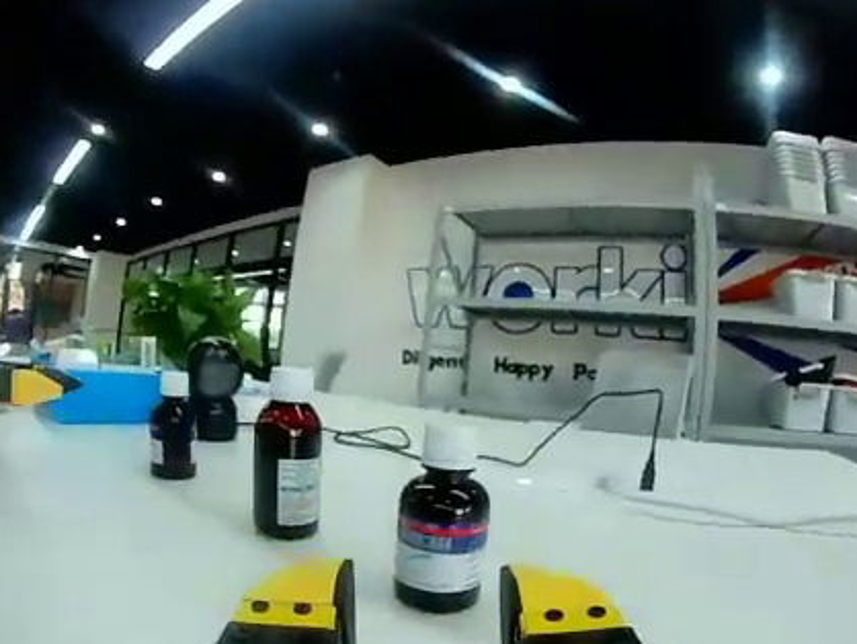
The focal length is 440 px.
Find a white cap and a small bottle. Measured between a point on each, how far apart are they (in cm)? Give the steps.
White cap: at (450, 446), depth ≈ 20.8 cm
Small bottle: at (445, 503), depth ≈ 20.0 cm
Offset across the image ≈ 2.7 cm
Depth offset = 20.8 - 20.0 = 0.8 cm
Distance = √(offset across the image² + depth offset²) = √(2.7² + 0.8²) = 2.8 cm
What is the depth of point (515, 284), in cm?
280.1
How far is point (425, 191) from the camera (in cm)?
316.4
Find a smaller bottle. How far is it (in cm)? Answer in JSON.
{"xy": [171, 417], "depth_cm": 33.6}
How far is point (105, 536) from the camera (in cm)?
19.4
